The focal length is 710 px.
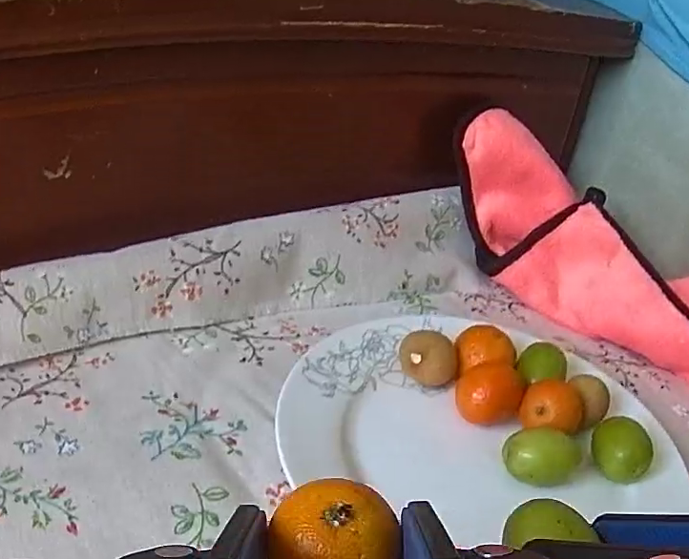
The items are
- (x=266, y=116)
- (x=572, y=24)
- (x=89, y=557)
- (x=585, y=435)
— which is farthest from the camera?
(x=572, y=24)

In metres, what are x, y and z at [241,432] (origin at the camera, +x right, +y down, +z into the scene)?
(-0.047, 0.069, 0.317)

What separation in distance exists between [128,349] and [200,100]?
0.137 metres

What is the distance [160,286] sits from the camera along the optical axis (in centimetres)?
36.8

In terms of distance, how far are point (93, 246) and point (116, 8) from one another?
138 millimetres

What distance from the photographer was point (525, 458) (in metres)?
0.304

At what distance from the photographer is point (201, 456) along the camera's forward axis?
0.985ft

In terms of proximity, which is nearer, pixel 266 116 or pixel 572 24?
pixel 266 116

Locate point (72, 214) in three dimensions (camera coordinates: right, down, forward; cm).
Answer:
(-14.7, -3.7, 36.6)

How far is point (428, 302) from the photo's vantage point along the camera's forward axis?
0.444 m

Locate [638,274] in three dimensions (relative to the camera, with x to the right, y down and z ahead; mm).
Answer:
(193, -6, 440)

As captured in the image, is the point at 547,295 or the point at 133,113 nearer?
the point at 133,113

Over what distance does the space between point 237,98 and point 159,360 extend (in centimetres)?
14.5

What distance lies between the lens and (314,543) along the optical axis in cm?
13.6

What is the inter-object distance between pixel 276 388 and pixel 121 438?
0.080 meters

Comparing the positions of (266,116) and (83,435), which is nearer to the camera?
(83,435)

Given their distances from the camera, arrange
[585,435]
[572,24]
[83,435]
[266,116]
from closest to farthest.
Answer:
1. [83,435]
2. [585,435]
3. [266,116]
4. [572,24]

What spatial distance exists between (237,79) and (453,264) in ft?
0.611

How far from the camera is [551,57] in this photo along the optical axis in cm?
46.7

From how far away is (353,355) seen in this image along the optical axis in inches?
14.26

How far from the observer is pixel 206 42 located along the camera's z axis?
1.099 feet

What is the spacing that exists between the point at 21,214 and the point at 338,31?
0.193m

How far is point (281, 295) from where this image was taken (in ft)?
1.350
